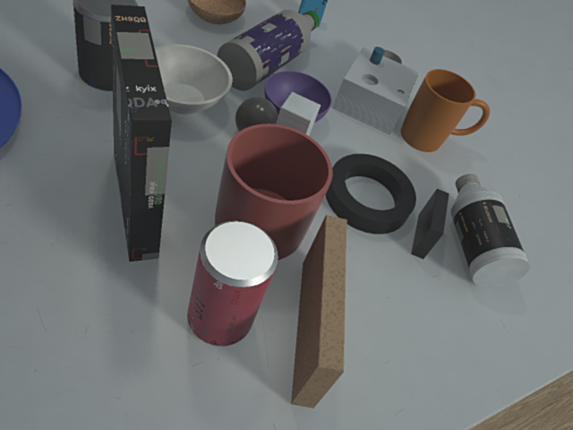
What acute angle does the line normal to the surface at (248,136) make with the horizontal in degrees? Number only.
1
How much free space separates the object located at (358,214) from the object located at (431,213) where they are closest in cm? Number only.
1.3
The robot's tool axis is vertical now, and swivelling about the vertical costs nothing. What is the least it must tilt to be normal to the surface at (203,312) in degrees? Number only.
90
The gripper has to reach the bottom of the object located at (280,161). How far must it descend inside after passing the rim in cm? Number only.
10.1
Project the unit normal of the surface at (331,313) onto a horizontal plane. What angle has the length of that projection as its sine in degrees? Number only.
0
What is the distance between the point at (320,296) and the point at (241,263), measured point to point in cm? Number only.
8.6
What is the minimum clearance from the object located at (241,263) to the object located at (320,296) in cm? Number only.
4.7
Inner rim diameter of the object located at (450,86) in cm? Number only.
6.9
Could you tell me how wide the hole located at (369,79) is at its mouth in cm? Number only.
2.6
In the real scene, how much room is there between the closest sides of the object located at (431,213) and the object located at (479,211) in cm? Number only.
1.7
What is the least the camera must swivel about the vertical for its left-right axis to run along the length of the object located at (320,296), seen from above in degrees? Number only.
85
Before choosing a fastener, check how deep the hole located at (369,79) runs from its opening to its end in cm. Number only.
0.8
